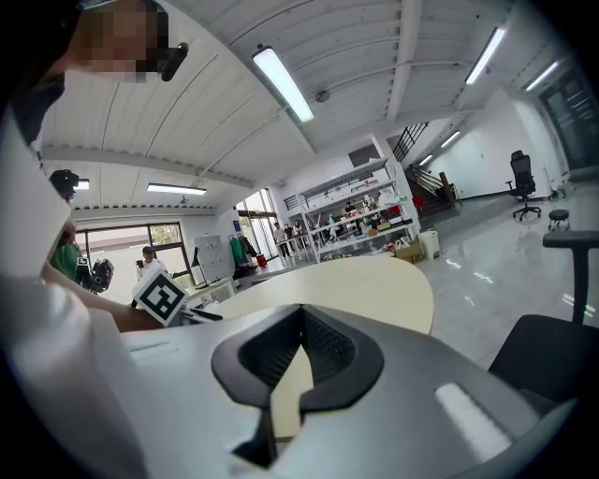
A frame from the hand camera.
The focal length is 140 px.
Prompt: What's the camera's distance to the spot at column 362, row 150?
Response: Approx. 5.992 m.

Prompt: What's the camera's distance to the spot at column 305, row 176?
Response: Approx. 6.214 m.

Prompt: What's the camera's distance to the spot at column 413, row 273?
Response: Approx. 0.413 m.

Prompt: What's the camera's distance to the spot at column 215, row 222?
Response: Approx. 4.220 m.

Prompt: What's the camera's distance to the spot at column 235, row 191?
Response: Approx. 3.720 m.

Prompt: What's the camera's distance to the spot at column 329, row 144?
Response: Approx. 2.792 m.

